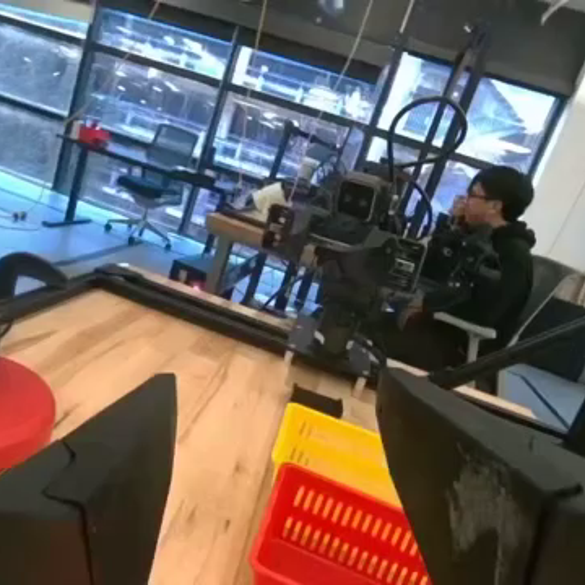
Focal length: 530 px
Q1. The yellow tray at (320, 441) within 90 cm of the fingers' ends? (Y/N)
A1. Y

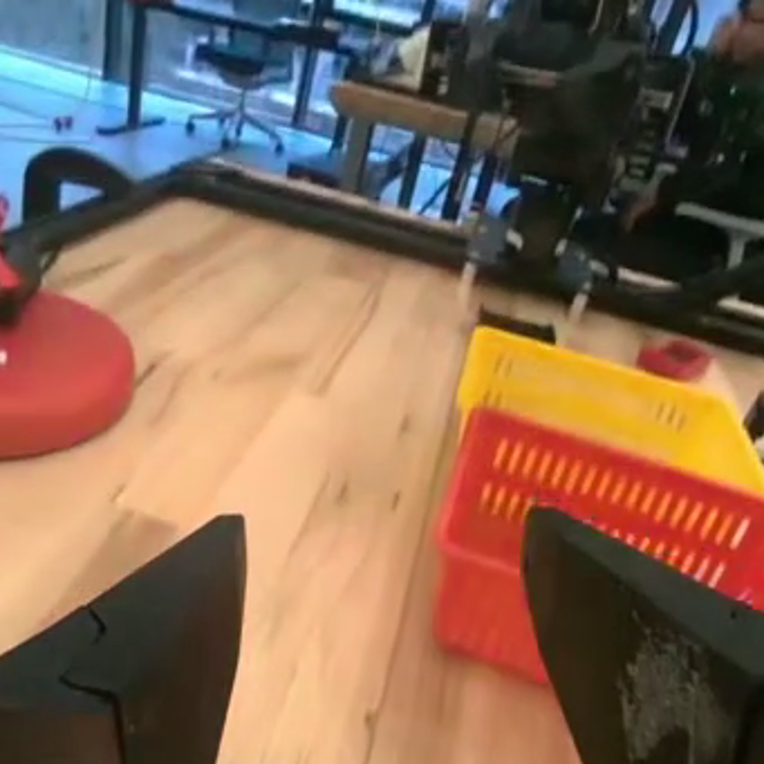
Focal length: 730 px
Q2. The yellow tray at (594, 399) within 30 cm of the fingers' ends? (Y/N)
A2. N

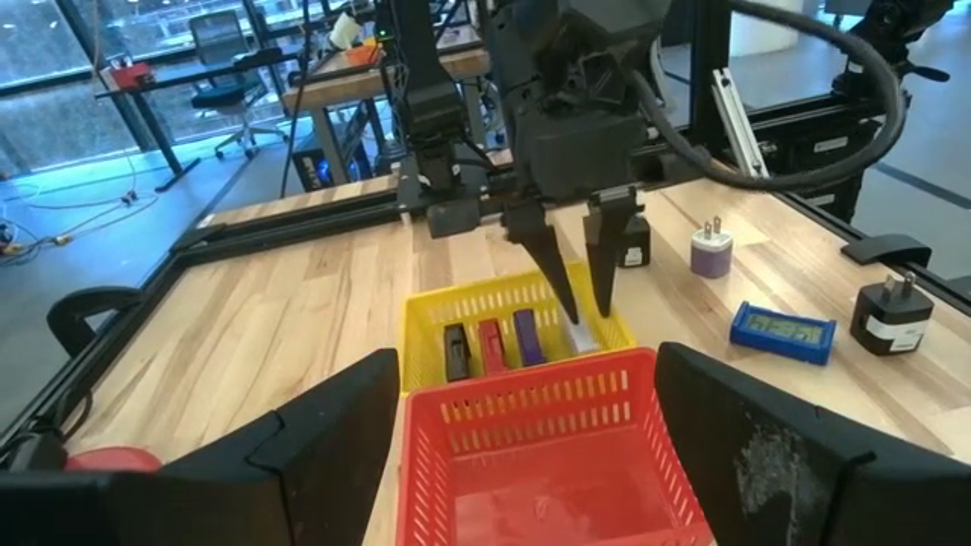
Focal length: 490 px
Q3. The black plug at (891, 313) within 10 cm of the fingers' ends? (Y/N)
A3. N

